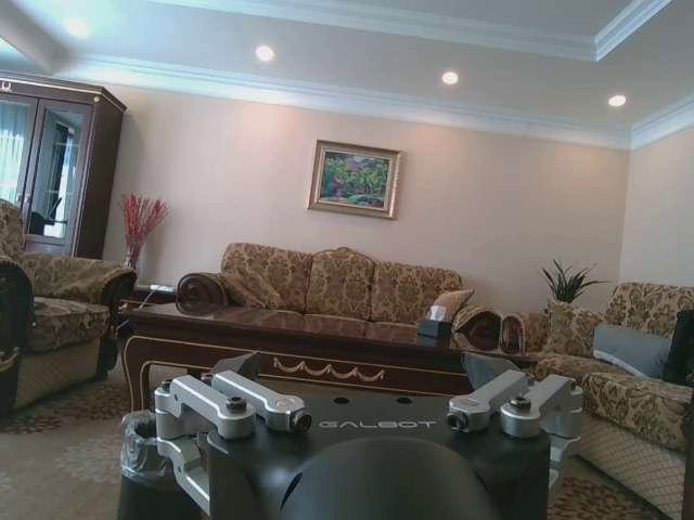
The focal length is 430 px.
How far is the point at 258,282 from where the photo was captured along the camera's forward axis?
3.156m

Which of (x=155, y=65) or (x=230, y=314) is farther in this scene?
(x=155, y=65)

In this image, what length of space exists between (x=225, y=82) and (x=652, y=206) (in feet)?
13.177

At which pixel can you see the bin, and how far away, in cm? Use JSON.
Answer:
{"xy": [140, 443], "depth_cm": 107.3}

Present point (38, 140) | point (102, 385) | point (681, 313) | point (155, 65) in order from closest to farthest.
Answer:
point (681, 313)
point (102, 385)
point (38, 140)
point (155, 65)

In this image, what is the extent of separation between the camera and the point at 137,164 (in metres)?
3.911

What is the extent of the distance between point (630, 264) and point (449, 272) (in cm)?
174.7

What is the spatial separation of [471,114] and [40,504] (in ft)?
13.444

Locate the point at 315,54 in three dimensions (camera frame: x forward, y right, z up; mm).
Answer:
(3447, -218, 1702)

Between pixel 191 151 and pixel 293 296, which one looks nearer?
pixel 293 296

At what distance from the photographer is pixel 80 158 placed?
11.378 ft

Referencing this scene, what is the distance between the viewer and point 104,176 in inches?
146.29

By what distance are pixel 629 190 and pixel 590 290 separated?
1.042 m

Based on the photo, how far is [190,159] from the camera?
3928 mm

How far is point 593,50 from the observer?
3025 millimetres

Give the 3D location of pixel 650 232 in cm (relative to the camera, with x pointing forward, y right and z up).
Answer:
(368.7, 270.4, 26.8)

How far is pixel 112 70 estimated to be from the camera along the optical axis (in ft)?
12.895

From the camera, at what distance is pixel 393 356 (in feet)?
5.778
